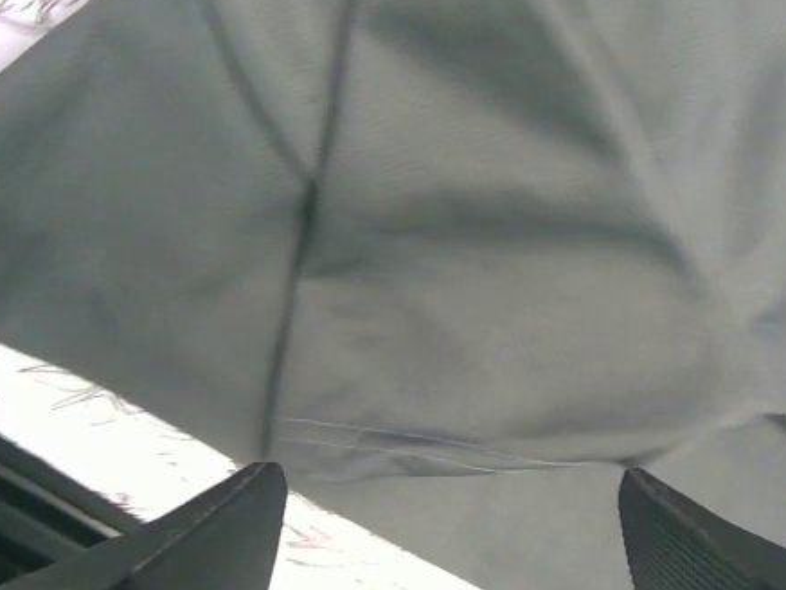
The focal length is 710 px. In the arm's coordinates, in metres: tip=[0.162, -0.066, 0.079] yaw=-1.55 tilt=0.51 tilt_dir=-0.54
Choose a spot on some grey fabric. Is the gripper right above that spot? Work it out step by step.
Grey fabric: at (463, 238)
Spot straight below the gripper: (382, 360)
Offset right in the picture ≈ 0.024 m
Offset up in the picture ≈ 0.035 m
Picture right, in the arm's axes = (cos(yaw), sin(yaw)) = (cos(-1.55), sin(-1.55)) = (0.021, -1.000)
Picture up, in the arm's axes = (-sin(yaw), cos(yaw)) = (1.000, 0.021)
Move = offset right × picture right + offset up × picture up = 0.024 × (0.021, -1.000) + 0.035 × (1.000, 0.021) = (0.036, -0.023) m
Target = tip + move = (0.162, -0.066) + (0.036, -0.023) = (0.198, -0.089) m
Distance to move = √(0.036² + (-0.023)²) = 0.043 m
Lined up (within 0.02 m)? 0.043 ≥ 0.02, so no
